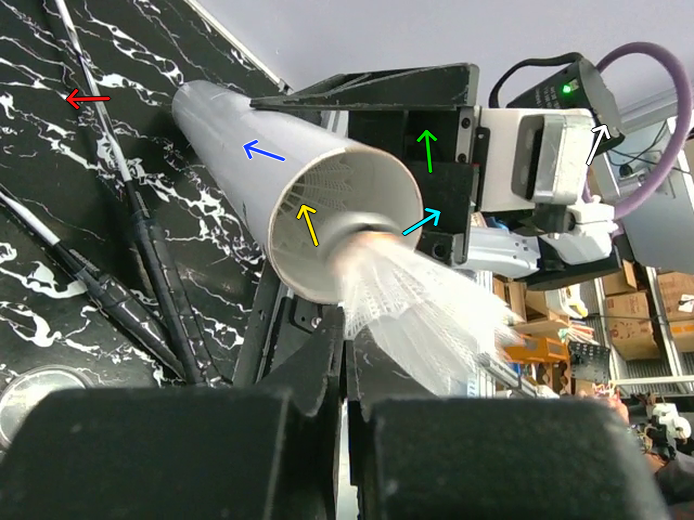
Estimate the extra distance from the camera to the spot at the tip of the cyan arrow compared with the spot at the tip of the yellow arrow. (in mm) ~57 mm
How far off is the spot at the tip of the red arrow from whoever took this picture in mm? ~394 mm
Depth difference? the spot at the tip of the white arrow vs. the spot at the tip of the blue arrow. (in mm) ~64 mm
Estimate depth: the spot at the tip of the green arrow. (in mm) ~266 mm
